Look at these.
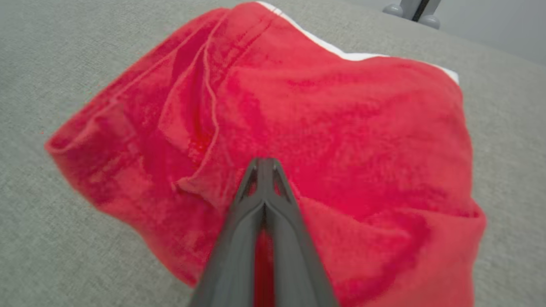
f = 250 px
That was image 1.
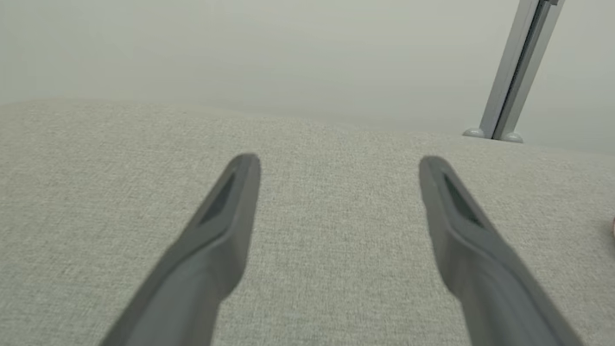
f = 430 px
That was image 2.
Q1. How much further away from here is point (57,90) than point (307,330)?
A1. Around 57 cm

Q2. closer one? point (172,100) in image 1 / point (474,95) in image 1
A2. Point (172,100) in image 1

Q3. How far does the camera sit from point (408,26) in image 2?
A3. Around 64 cm

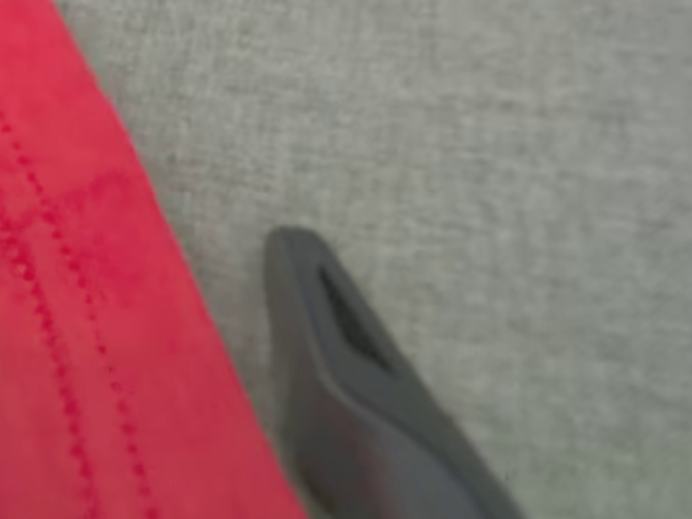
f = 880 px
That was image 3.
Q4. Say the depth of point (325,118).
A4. Around 11 cm

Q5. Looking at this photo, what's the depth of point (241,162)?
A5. Around 10 cm

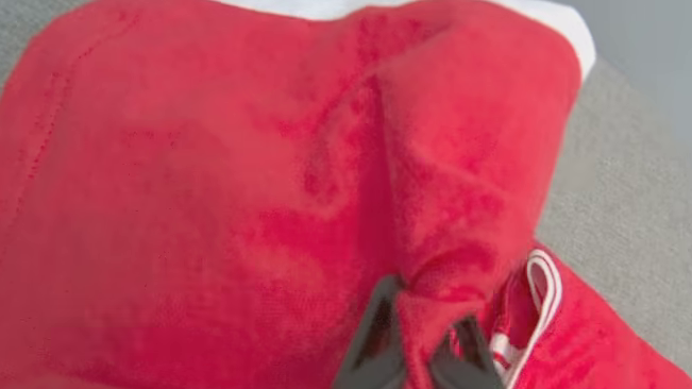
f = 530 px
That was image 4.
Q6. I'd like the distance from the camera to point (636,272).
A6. Around 29 cm

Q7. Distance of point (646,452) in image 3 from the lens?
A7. Around 10 cm

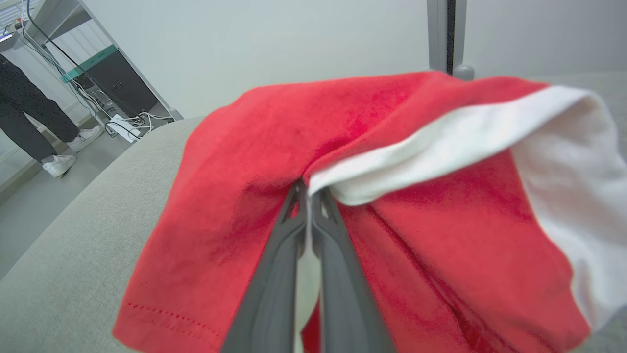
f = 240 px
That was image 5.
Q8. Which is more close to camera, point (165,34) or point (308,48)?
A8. Point (308,48)

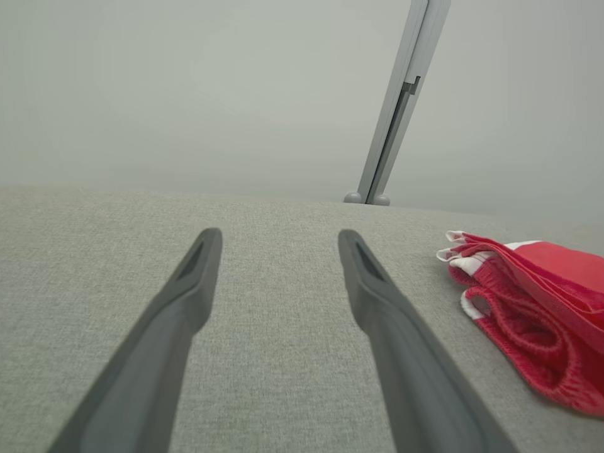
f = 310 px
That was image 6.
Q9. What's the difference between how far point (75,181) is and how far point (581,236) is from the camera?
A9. Around 19 cm

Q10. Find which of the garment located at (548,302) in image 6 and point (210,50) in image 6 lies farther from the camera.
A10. Point (210,50) in image 6

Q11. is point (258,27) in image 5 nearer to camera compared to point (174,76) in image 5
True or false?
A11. True

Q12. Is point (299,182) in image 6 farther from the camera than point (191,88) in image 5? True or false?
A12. False

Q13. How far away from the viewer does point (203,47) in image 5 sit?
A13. Around 71 cm

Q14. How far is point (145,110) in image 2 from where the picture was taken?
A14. Around 44 cm

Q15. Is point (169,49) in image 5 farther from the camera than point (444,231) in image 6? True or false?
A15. True

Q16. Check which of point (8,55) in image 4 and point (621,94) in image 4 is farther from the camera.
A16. Point (621,94) in image 4

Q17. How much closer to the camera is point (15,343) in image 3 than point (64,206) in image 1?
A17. 3 cm

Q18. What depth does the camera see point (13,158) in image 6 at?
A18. Around 59 cm

